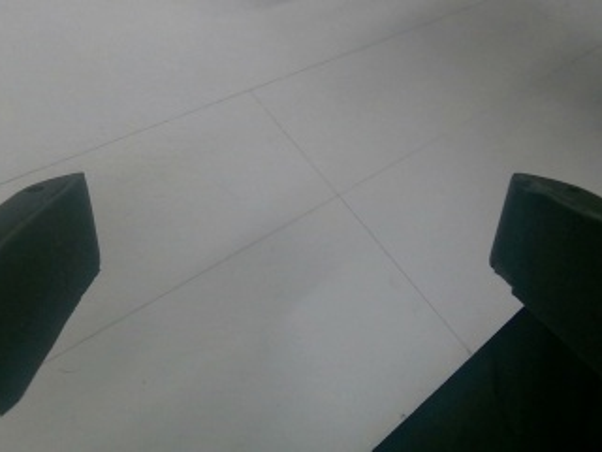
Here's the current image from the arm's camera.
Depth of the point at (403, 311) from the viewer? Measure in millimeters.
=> 214 mm.
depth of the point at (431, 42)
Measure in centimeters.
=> Somewhere near 33.4 cm.
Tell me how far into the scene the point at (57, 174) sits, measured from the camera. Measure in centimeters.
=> I'd say 20.5 cm.
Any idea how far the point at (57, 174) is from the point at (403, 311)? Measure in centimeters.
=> The distance is about 19.4 cm.
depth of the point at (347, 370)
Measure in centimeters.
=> I'd estimate 19.3 cm.
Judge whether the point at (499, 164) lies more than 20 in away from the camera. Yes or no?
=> no
